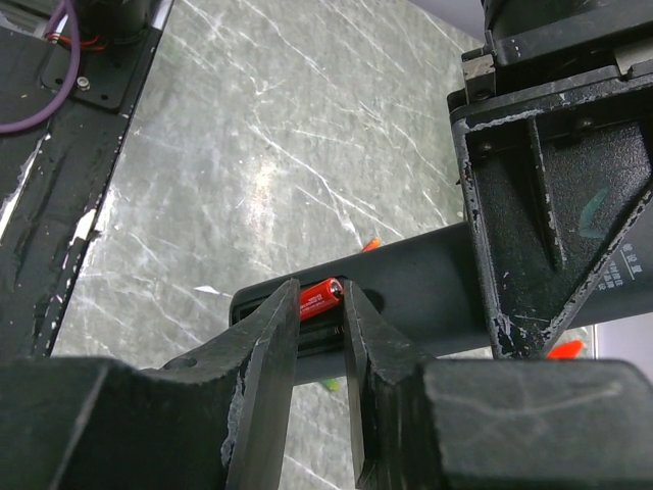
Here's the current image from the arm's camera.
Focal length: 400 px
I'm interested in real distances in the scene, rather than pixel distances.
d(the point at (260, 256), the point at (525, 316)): 34.4 centimeters
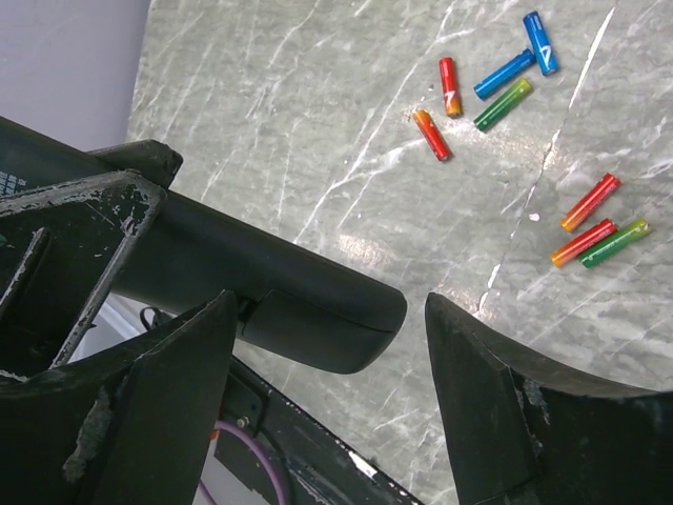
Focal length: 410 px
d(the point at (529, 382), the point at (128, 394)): 7.1 centimeters
